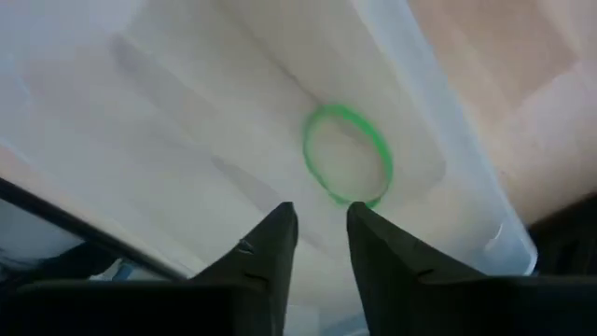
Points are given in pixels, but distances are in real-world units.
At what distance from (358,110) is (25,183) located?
0.763ft

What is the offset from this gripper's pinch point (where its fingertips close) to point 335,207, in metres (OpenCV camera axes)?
(0.014, 0.009, 0.086)

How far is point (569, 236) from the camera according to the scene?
17.5cm

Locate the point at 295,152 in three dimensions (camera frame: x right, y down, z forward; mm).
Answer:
(-1, -7, 176)

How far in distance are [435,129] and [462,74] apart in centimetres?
3.0

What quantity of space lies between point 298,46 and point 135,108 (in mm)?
99

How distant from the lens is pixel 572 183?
0.173 m

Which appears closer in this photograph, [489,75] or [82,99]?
[489,75]

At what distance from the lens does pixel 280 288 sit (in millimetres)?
71

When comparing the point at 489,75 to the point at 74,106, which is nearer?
the point at 489,75

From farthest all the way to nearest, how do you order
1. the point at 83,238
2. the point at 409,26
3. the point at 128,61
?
the point at 83,238
the point at 128,61
the point at 409,26

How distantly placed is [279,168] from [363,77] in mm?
71

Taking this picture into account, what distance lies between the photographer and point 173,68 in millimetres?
156

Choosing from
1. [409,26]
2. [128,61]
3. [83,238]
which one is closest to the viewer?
[409,26]

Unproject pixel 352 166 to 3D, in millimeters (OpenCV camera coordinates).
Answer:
(32, 1, 177)

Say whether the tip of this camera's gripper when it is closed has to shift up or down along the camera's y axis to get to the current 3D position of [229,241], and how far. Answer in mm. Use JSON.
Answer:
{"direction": "down", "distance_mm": 38}

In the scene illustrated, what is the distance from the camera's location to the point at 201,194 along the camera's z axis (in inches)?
8.00

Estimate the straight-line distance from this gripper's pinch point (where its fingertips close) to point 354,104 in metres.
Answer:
0.072

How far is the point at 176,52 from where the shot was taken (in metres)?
0.151

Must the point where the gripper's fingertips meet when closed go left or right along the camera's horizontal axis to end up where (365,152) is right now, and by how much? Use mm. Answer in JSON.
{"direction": "right", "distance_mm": 28}

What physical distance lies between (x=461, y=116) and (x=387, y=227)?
10.3 centimetres

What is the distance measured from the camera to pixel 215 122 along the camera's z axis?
17.1 centimetres

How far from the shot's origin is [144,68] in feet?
0.517

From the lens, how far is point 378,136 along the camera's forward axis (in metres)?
0.165

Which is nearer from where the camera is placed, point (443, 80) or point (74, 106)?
point (443, 80)

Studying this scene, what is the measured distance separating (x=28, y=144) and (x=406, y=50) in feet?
0.761

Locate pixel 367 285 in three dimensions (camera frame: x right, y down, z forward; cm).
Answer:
(2.0, 3.4, 8.6)
